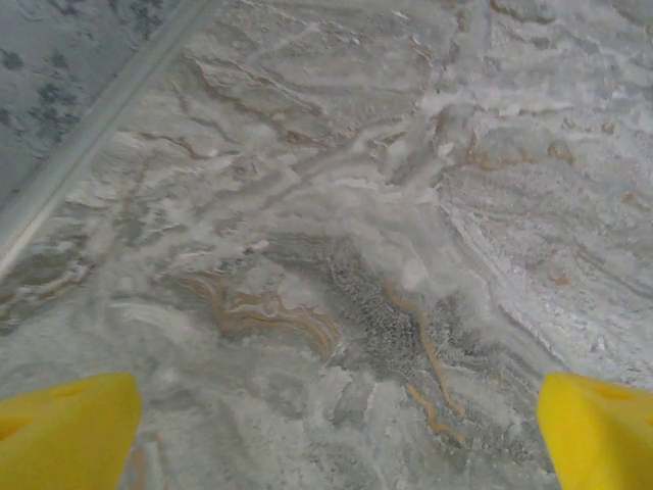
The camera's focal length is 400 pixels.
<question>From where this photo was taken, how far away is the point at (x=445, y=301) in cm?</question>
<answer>Close to 17.8 cm.</answer>
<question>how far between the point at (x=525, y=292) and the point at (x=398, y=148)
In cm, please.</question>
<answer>Just about 9.7 cm.</answer>
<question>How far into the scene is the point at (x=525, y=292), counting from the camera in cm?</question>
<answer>Close to 17.9 cm.</answer>
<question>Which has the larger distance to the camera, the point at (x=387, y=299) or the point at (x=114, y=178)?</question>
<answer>The farther one is the point at (x=114, y=178).</answer>
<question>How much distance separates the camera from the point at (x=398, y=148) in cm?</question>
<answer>21.6 cm, roughly.</answer>
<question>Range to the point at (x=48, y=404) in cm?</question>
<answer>7.4 cm from the camera.</answer>
